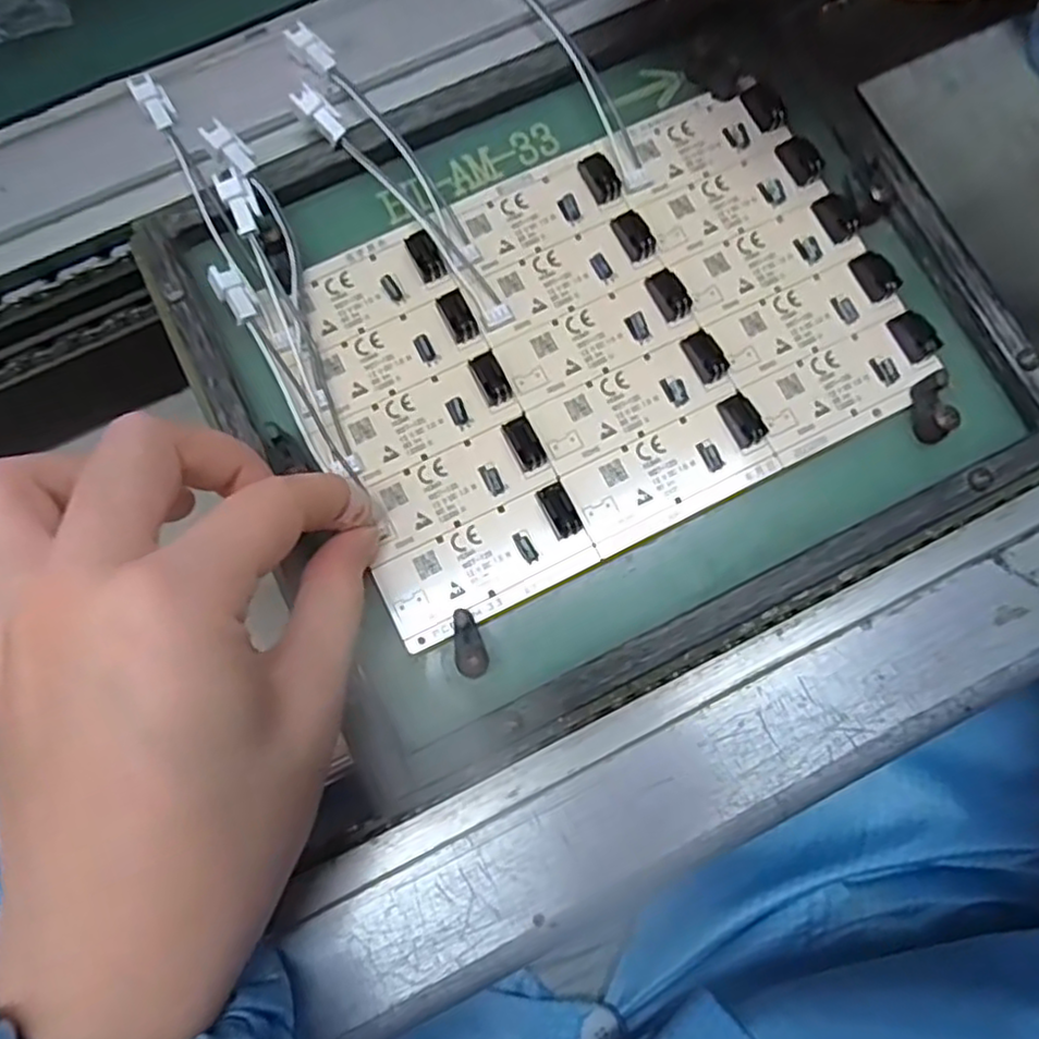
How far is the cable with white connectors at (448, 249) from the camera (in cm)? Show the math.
Opposite edges: (300, 88), (505, 324)
Real size ≈ 10.3 cm
Size in the image = √((505 − 300)² + (324 − 88)²) = 313 px
Focal length ≈ 740 px
Depth = focal length × real size ÷ size in the image = 740 × 10.3 ÷ 313 = 24.4 cm
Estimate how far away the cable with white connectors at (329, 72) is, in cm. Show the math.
Opposite edges: (285, 30), (479, 255)
Real size ≈ 9.9 cm
Size in the image = √((479 − 285)² + (255 − 30)²) = 297 px
Depth = focal length × real size ÷ size in the image = 740 × 9.9 ÷ 297 = 24.7 cm
